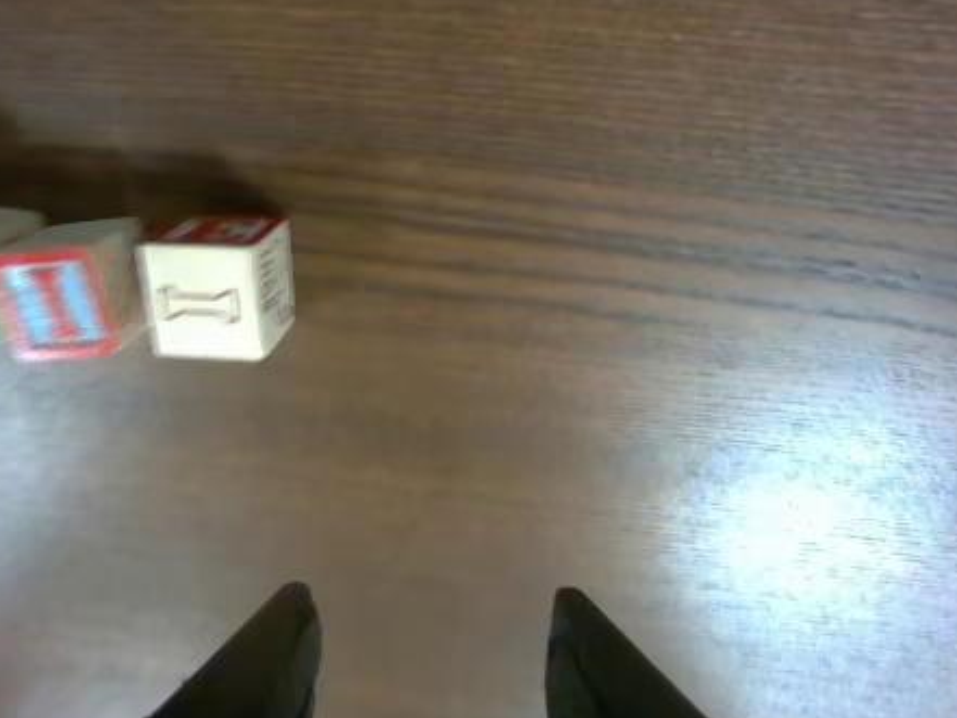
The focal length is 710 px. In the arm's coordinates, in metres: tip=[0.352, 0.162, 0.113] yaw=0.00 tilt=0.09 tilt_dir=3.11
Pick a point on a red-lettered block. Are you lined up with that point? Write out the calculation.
Red-lettered block: at (66, 291)
Going straight down, the gripper lands at: (469, 314)
Error right in the image ≈ -0.103 m
Error up in the image ≈ 0.013 m
Image right, in the arm's axes = (cos(yaw), sin(yaw)) = (cos(0.00), sin(0.00)) = (1.000, 0.000)
Image up, in the arm's axes = (-sin(yaw), cos(yaw)) = (0.000, 1.000)
Move = error right * image right + error up * image up = -0.103 * (1.000, 0.000) + 0.013 * (0.000, 1.000) = (-0.103, 0.013) m
Goal = tip + move = (0.352, 0.162) + (-0.103, 0.013) = (0.249, 0.175) m
Distance to move = sqrt((-0.103)^2 + 0.013^2) = 0.104 m
Lined up (within 0.02 m)? 0.104 >= 0.02, so no
